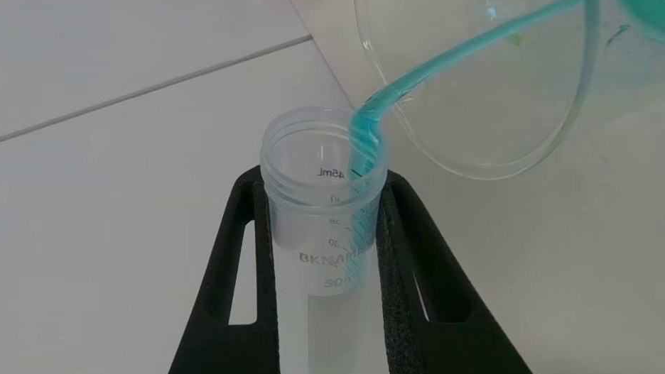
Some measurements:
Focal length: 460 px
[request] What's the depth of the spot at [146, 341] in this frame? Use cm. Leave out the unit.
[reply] 31.2
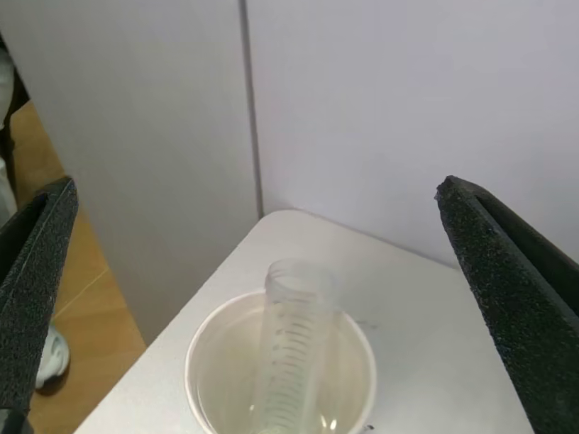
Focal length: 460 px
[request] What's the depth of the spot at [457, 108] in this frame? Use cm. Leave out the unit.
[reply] 28.2
